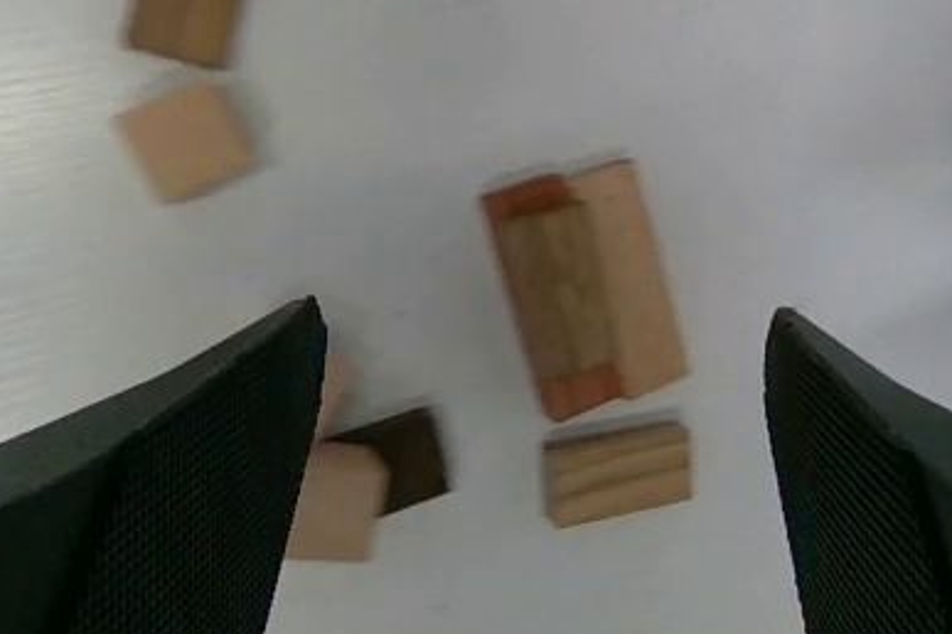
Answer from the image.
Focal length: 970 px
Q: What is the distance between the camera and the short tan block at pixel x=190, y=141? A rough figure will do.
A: 0.29 meters
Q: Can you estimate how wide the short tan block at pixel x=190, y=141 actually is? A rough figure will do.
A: 0.03 meters
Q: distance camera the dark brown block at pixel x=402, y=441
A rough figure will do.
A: 0.33 meters
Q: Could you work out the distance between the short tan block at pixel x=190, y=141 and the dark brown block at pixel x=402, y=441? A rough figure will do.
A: 0.12 meters
